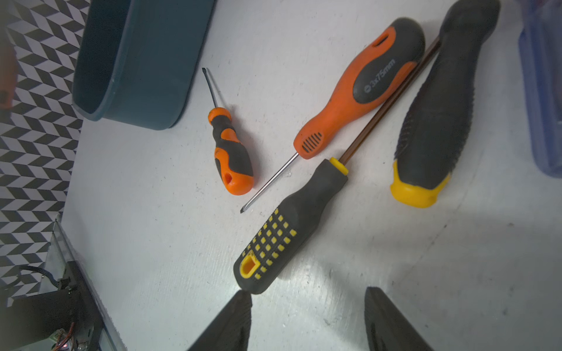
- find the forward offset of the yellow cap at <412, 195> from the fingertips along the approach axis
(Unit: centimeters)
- 1.2 cm
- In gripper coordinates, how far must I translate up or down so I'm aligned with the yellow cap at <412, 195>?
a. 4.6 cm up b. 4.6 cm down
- a
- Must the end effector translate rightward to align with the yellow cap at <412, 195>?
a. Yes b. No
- a
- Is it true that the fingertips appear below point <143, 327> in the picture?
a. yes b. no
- b
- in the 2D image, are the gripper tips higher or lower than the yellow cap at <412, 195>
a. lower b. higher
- a
